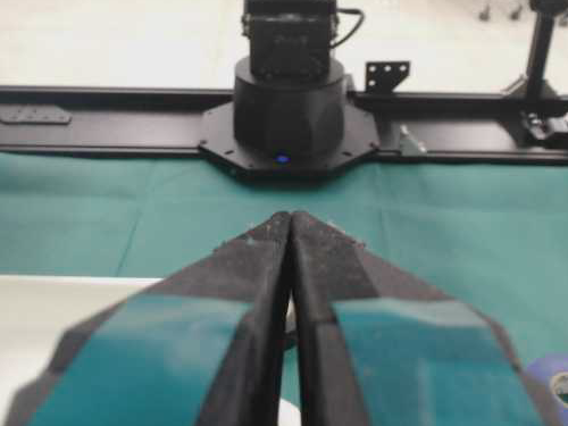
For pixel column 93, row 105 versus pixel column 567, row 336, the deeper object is pixel column 93, row 105.
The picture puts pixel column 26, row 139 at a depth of 34.2 inches.
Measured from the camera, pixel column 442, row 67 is 113.7 inches away.
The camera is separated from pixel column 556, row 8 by 30.4 inches.
